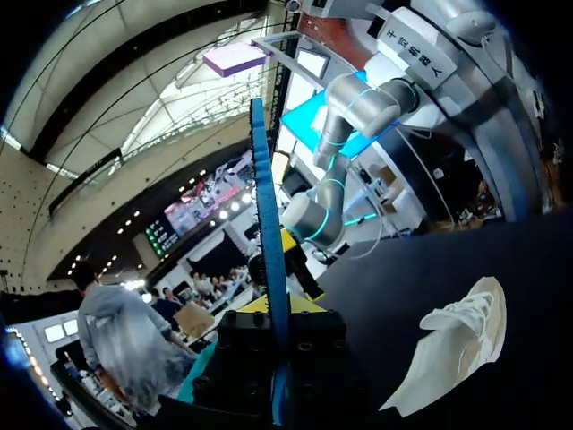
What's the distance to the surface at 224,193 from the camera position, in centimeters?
It's about 660.2 centimeters away.
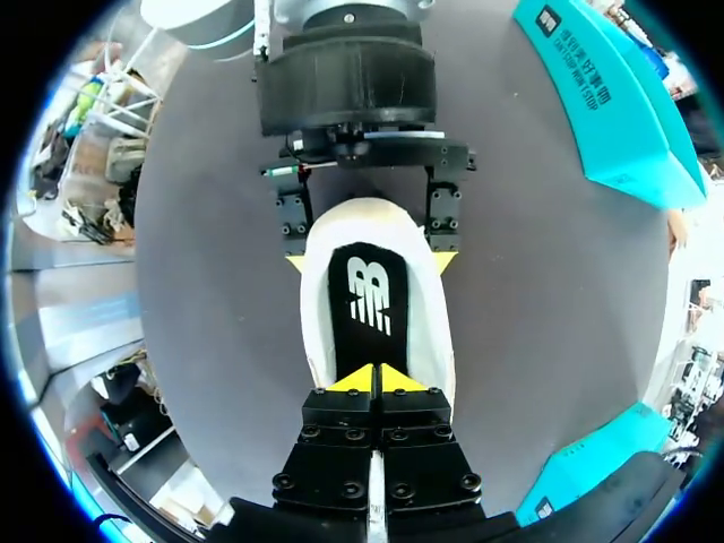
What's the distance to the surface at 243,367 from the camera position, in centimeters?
It's about 22.4 centimeters away.
